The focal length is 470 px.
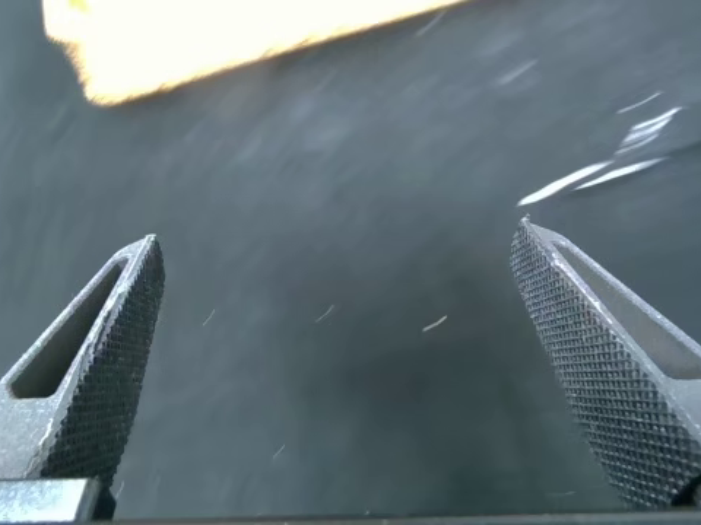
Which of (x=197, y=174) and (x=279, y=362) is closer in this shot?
(x=279, y=362)

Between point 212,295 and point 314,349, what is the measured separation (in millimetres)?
76

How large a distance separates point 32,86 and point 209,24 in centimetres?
17.8

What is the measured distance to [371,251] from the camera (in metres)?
0.310

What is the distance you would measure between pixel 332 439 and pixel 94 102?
0.340m

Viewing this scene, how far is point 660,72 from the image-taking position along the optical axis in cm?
38.4

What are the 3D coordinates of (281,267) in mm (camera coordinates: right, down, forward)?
(-46, 3, 305)

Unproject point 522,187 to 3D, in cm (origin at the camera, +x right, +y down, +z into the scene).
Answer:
(11.5, -5.1, 33.4)

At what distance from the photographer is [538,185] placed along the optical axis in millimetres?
334

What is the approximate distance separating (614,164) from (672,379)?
30.5cm

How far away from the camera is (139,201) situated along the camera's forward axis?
0.333 m

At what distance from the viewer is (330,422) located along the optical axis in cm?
25.7

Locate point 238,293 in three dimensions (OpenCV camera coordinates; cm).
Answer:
(-7.2, 2.0, 29.6)

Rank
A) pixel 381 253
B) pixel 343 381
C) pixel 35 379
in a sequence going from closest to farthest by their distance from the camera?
1. pixel 35 379
2. pixel 343 381
3. pixel 381 253

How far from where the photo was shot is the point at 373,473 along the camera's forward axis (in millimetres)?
245

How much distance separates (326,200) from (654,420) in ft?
0.884

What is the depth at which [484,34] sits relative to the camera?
41.0 cm

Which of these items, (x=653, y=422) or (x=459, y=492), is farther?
(x=459, y=492)

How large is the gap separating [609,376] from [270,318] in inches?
8.67

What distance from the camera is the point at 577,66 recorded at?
15.32 inches

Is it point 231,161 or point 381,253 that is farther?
point 231,161

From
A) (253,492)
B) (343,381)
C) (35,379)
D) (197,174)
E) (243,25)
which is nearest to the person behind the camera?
(35,379)

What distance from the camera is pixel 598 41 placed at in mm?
402
